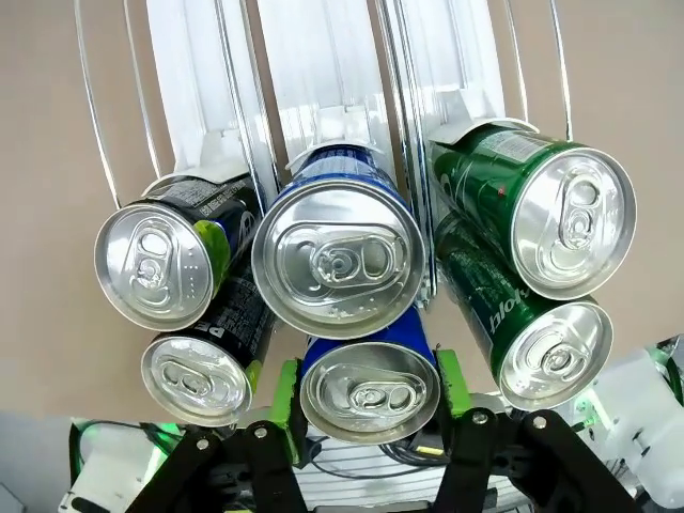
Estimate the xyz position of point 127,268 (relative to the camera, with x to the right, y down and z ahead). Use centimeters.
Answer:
(-8.0, 0.3, 13.1)

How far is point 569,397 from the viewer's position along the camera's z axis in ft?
0.445

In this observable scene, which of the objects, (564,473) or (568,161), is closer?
(564,473)

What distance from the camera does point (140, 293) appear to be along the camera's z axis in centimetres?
13.4

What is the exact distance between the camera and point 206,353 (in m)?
0.147

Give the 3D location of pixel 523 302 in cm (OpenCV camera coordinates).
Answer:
(6.6, 1.5, 13.0)

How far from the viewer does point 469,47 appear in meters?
0.204

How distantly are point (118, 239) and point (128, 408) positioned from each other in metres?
0.289

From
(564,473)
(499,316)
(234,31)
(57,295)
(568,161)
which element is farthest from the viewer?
(57,295)

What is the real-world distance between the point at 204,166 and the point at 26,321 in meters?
0.272

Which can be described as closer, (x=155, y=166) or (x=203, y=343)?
(x=203, y=343)

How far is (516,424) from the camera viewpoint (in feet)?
0.316

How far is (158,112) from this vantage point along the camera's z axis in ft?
0.734

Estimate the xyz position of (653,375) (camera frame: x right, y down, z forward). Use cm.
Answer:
(45.9, 16.9, 41.7)

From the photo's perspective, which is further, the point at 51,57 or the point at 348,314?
the point at 51,57

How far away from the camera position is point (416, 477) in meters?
0.572

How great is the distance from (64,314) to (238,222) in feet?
0.812

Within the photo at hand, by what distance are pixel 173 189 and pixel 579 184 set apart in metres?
0.151

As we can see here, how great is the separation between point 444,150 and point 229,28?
149 mm

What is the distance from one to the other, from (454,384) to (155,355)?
0.394ft

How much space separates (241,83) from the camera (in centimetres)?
21.4

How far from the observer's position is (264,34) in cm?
20.3

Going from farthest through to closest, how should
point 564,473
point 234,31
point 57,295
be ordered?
point 57,295, point 234,31, point 564,473
